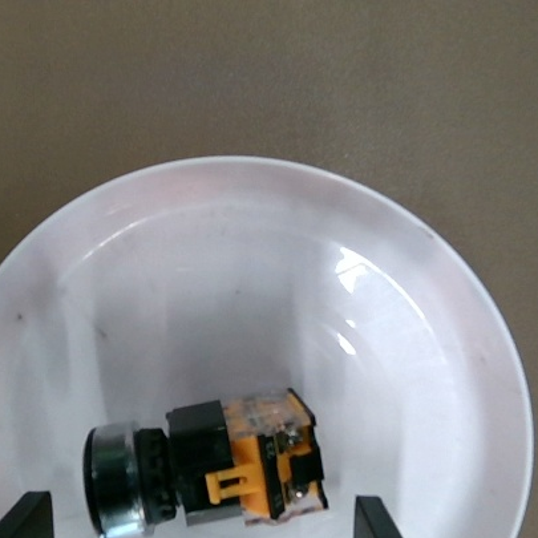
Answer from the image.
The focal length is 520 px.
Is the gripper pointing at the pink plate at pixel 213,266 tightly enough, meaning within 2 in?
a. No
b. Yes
a
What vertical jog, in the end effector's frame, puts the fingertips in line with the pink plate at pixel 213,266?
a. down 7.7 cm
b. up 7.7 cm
b
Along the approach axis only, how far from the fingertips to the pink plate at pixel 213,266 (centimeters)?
1.3 cm.
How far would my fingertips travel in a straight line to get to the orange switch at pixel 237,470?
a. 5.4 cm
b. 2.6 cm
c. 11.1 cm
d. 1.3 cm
b
